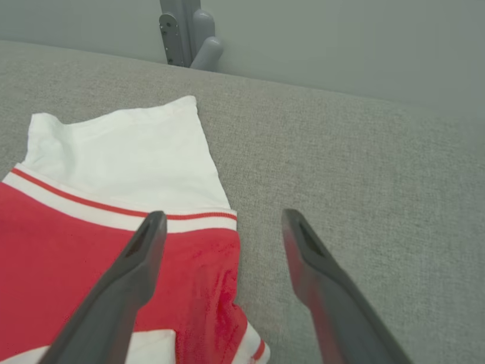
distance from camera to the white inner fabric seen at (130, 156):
8 in
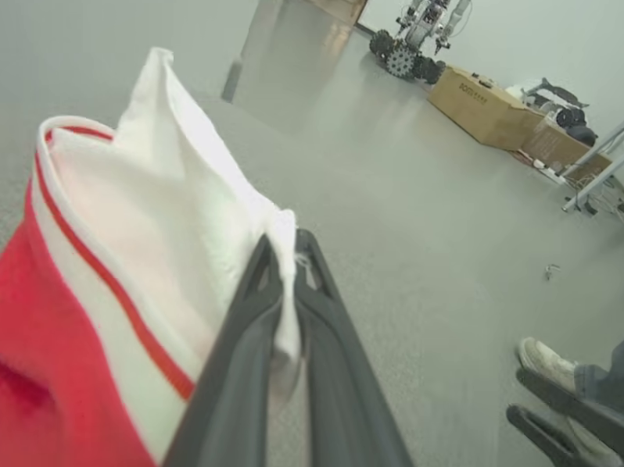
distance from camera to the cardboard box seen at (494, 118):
84 in
